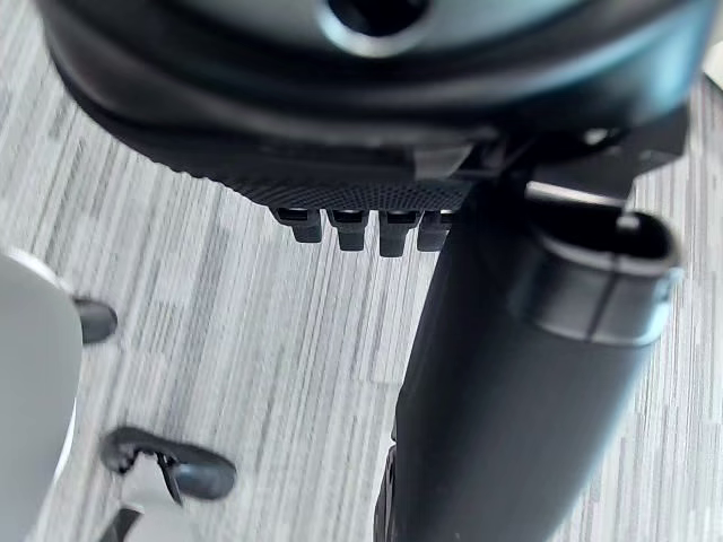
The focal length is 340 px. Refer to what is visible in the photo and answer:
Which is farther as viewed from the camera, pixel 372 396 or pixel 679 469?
pixel 679 469

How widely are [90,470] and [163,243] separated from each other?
1.111ft

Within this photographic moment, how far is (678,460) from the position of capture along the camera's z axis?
1.12m

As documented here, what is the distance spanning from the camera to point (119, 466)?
48.2 cm

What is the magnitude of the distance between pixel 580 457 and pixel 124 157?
655 millimetres

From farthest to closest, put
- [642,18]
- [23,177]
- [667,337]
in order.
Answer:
[667,337], [23,177], [642,18]

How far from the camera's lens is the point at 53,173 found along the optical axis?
1.556ft

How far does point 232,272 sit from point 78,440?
0.31 metres

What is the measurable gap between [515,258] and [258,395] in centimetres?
59.0

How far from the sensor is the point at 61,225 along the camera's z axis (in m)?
0.47

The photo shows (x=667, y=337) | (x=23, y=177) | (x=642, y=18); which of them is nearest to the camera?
(x=642, y=18)

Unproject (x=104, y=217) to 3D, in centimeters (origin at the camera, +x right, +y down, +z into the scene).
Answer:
(-39.7, -10.6, 49.5)

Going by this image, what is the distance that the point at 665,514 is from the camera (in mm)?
1078

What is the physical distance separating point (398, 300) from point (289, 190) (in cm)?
61.4

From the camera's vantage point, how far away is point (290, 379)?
1.914ft

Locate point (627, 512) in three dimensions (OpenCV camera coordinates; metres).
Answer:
(0.740, 0.653, 0.977)

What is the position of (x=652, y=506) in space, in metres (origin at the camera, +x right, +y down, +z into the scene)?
(0.868, 0.680, 1.039)

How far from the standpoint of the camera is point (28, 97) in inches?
18.44

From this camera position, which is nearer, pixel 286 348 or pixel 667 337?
pixel 286 348

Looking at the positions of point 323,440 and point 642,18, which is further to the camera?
point 323,440

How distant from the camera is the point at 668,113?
0.04 meters

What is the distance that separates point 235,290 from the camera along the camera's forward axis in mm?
557

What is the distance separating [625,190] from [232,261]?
581 mm
